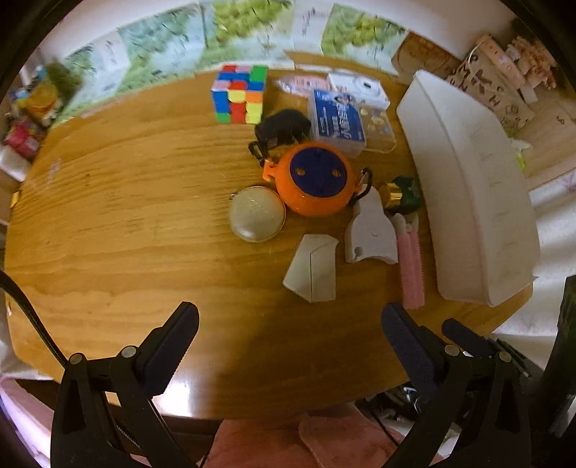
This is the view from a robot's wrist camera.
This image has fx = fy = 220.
Need depth of pixel (x=332, y=308) from the camera. Use millimeters.
Answer:
216 millimeters
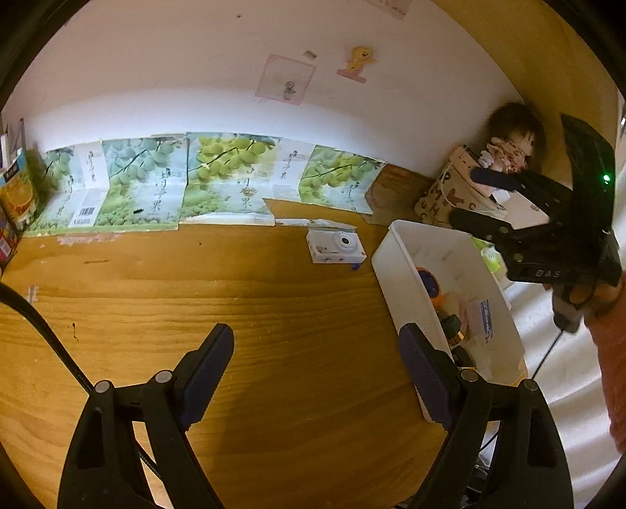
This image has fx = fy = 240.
Need depth of pixel (x=376, y=356) from the camera. Use millimeters.
Answer:
301 millimeters
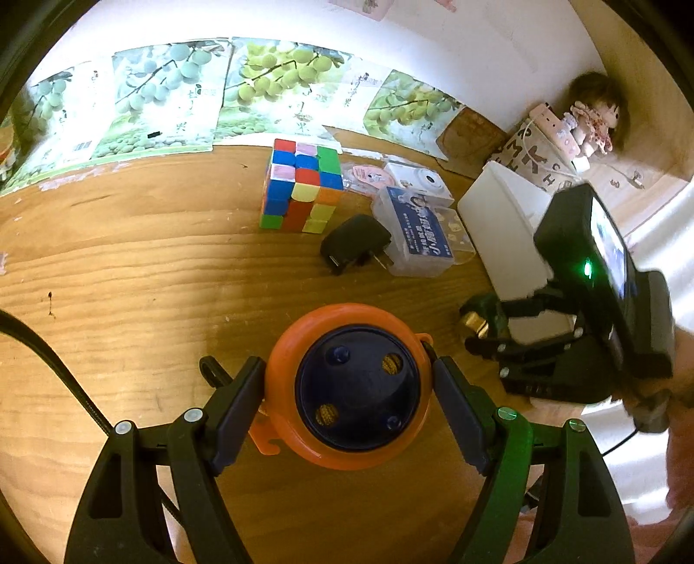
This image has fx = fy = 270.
Need depth of pixel (x=324, y=411) from the camera. Use millimeters.
Answer:
96 millimeters
